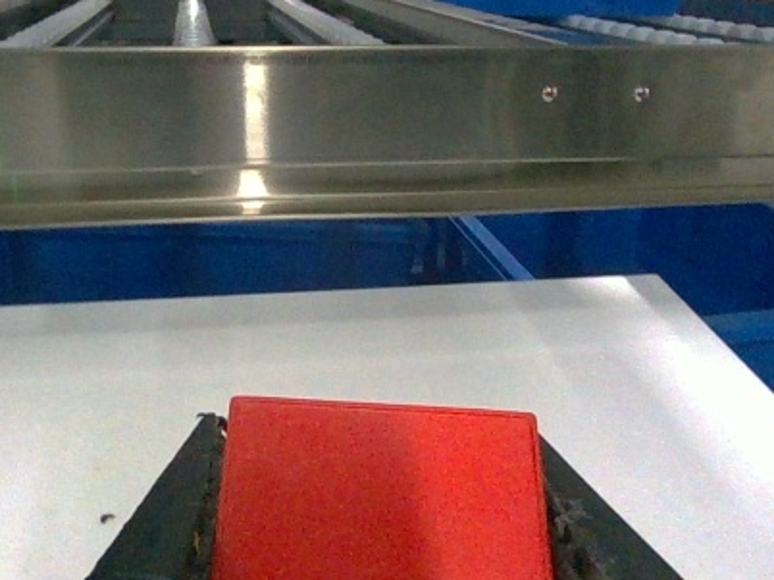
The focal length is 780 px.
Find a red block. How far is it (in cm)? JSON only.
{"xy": [384, 571], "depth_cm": 7.5}
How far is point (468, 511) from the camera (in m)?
0.079
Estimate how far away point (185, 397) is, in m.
0.439
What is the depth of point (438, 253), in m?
0.844
